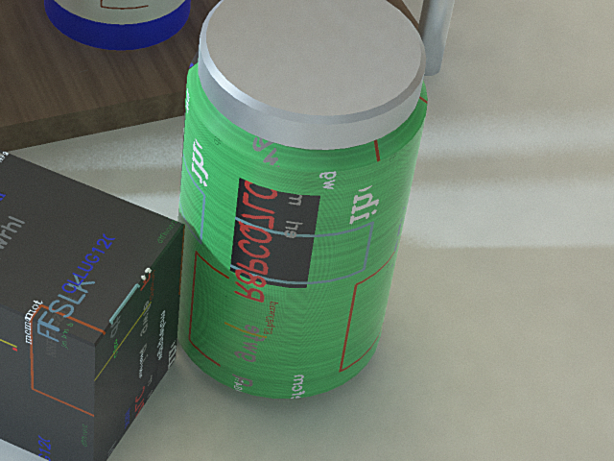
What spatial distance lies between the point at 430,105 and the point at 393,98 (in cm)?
22.3

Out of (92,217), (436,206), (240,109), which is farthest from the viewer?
(436,206)

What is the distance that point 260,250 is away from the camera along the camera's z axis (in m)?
0.569

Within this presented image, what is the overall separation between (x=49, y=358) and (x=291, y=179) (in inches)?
4.04

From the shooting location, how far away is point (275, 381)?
61.8 centimetres

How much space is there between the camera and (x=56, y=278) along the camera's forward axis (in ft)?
1.844

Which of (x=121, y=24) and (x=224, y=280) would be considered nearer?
(x=224, y=280)

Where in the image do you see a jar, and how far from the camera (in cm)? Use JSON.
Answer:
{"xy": [295, 188], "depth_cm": 54.5}

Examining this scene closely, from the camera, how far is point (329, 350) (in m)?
0.611

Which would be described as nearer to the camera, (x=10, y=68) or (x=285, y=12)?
(x=285, y=12)

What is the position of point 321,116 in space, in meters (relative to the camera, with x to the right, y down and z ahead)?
(0.005, -0.036, 0.529)

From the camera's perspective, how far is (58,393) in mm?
570

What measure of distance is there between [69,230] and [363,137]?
11.2 centimetres

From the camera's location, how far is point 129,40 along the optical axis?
73.8 cm

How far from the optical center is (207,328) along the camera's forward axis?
612 millimetres

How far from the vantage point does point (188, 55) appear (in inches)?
29.26

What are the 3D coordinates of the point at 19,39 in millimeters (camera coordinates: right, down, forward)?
(-128, -85, 739)

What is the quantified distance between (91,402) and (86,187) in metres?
0.079
